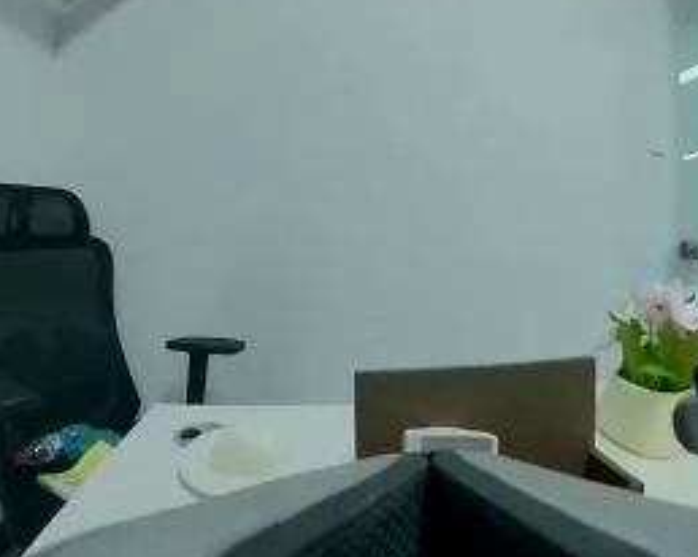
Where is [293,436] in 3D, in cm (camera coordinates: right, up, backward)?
(-6.9, -18.9, -48.1)

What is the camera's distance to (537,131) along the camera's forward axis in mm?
1285

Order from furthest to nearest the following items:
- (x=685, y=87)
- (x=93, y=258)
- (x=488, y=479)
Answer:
(x=685, y=87) > (x=93, y=258) > (x=488, y=479)

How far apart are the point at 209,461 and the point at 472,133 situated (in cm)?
123.3

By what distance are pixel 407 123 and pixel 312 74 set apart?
13.54 inches

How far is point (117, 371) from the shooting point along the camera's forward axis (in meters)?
1.167

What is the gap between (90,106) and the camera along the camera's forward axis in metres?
1.220

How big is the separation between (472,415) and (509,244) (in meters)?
1.203

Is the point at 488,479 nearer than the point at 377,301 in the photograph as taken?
Yes

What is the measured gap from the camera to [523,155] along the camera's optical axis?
1.289m

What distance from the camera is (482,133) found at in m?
1.277

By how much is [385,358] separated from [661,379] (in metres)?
0.989

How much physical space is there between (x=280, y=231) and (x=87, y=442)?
785 millimetres

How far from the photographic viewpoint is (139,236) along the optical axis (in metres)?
1.262

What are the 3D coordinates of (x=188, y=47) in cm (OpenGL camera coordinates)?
(-54.7, 74.0, -121.6)

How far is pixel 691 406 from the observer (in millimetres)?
120

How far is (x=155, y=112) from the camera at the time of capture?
1.231 meters

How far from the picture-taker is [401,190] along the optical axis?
1.280m

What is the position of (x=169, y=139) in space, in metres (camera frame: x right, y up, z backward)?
(-0.578, 0.430, -1.240)

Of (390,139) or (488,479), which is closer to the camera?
(488,479)

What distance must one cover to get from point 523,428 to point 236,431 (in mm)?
296

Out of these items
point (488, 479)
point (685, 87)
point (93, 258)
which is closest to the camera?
point (488, 479)

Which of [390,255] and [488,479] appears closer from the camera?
[488,479]
